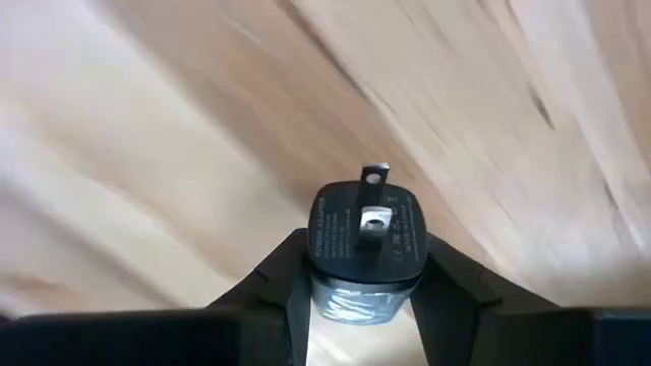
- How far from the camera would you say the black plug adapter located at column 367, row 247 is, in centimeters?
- 8.1cm
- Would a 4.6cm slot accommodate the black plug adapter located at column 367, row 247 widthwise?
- Yes
